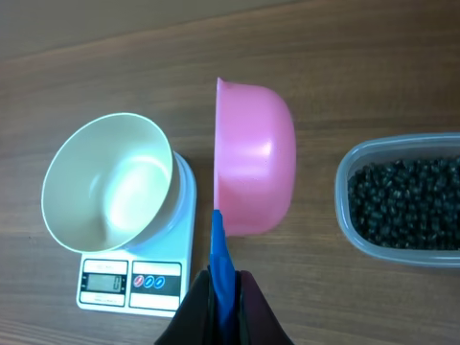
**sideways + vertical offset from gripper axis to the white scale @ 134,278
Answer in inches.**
4.5 inches left, then 8.1 inches down

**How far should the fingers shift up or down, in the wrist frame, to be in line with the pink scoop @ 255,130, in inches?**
1.5 inches up

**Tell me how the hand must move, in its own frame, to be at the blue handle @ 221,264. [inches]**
0.0 inches left, then 0.6 inches up, then 0.3 inches back

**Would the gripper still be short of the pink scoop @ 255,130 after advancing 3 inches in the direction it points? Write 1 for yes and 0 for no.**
0

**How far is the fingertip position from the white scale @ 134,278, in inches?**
approx. 12.7 inches

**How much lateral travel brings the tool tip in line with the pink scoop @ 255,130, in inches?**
0.4 inches right

